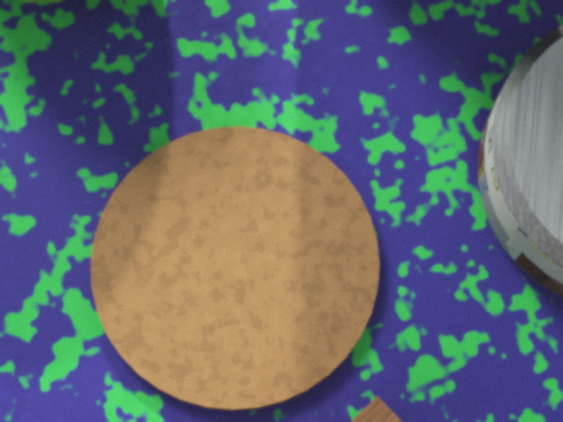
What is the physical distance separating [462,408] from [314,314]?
0.051 m

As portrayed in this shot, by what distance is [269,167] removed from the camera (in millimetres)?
364

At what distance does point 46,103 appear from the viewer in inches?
14.70

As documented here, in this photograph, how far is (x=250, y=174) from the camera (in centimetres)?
36.3

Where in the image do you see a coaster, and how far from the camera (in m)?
(235, 268), 0.356 m

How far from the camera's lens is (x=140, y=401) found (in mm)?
350

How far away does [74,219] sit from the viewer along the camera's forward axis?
14.34 inches

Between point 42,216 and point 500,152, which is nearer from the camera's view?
point 500,152

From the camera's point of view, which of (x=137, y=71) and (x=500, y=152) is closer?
(x=500, y=152)

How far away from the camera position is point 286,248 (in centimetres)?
35.7

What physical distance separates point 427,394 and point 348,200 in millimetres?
62

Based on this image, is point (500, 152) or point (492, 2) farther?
point (492, 2)

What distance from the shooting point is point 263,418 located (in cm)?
34.9

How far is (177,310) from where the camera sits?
35.3 centimetres

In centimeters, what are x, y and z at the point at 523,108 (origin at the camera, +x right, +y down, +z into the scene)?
(6.8, -2.9, 33.5)

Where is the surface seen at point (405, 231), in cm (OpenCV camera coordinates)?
(3.8, 0.6, 36.3)

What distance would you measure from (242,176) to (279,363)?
58 mm
